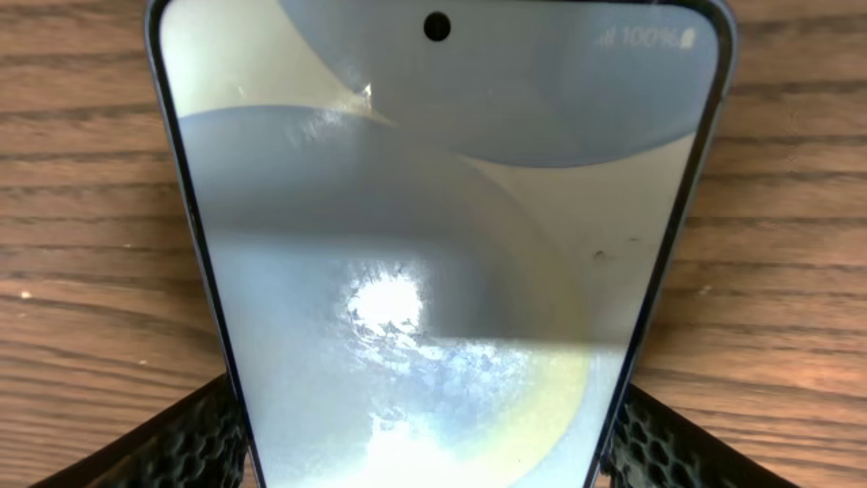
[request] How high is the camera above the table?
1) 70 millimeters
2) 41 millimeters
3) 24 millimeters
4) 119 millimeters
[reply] 1)
